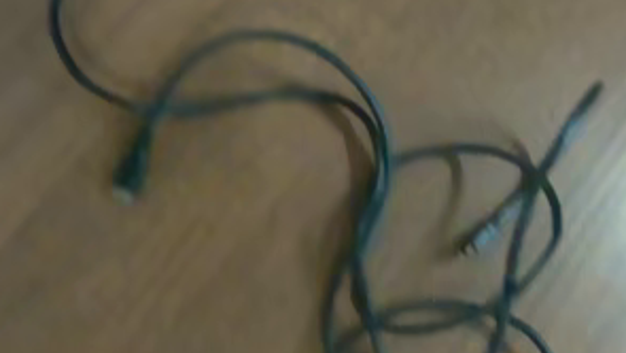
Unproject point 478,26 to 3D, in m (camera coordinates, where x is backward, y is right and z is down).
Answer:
(-0.456, 0.112, -0.101)

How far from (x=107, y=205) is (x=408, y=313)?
0.610ft

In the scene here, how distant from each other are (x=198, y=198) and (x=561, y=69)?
25.1cm

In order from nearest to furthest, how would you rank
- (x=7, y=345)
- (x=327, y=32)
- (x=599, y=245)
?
1. (x=7, y=345)
2. (x=599, y=245)
3. (x=327, y=32)

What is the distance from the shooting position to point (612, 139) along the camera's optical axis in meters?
0.436

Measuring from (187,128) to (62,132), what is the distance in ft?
0.237

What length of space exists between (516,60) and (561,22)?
1.80 inches

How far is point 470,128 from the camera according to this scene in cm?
43.5

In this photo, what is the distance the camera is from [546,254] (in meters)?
0.412

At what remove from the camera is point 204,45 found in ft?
1.455

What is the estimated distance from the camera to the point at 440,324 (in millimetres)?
399

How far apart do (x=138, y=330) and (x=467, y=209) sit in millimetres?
204

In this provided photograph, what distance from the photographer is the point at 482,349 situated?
0.396m

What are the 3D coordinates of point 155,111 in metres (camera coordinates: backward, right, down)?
(-0.429, -0.093, -0.039)

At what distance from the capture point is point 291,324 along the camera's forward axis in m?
0.397

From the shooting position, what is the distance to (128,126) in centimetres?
42.7

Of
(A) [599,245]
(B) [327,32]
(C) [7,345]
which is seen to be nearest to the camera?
(C) [7,345]

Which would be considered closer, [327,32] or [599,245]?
[599,245]

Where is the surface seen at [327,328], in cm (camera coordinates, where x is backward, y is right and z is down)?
(-39.5, 1.0, 8.7)

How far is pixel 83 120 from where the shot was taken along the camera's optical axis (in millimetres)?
427

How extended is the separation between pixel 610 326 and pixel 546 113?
140mm

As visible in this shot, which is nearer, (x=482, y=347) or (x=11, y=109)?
(x=482, y=347)

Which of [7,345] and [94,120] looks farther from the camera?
[94,120]
